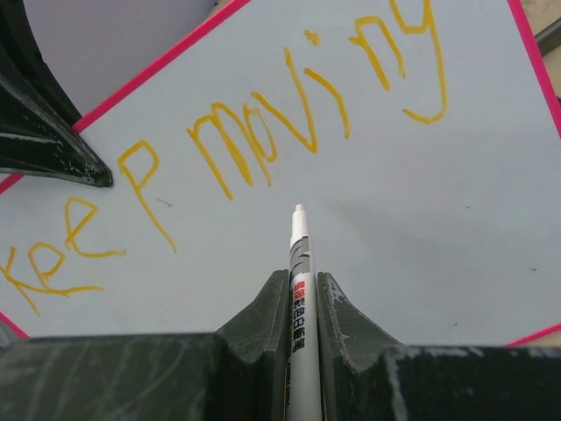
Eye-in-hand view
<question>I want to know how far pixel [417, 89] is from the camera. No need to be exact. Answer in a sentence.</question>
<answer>The camera sees pixel [417, 89] at a depth of 21 centimeters.</answer>
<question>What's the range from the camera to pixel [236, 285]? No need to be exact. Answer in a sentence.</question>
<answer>Pixel [236, 285] sits 29 centimeters from the camera.</answer>
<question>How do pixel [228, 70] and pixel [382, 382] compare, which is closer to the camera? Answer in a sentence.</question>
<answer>Out of pixel [228, 70] and pixel [382, 382], closest to the camera is pixel [382, 382].</answer>
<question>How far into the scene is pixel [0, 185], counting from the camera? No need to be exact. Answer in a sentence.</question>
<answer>Seen from the camera, pixel [0, 185] lies at a depth of 27 centimeters.</answer>
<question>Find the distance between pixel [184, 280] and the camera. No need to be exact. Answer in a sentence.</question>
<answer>Pixel [184, 280] lies at roughly 29 centimeters from the camera.</answer>
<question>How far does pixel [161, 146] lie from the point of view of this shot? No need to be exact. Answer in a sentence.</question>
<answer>From where the picture was taken, pixel [161, 146] is about 25 centimeters away.</answer>
